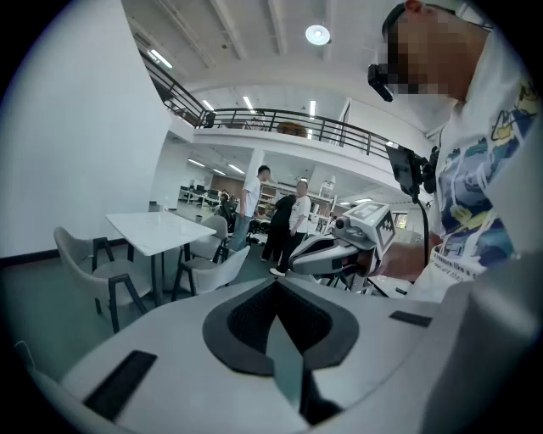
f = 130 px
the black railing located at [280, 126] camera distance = 3.32 meters.
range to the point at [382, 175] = 2.38 meters.
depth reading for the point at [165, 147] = 3.57 meters.
